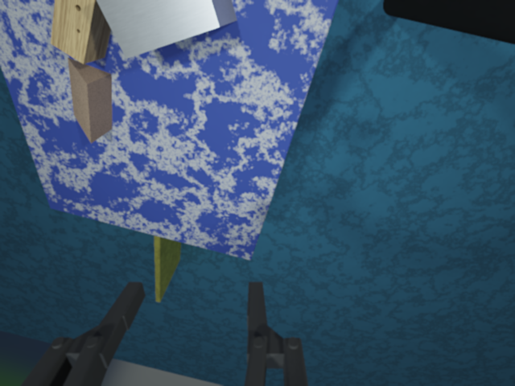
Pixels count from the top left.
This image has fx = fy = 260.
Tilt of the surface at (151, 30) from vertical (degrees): 90
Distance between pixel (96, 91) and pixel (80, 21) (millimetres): 93
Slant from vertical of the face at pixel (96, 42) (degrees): 0
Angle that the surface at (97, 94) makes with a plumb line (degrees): 0
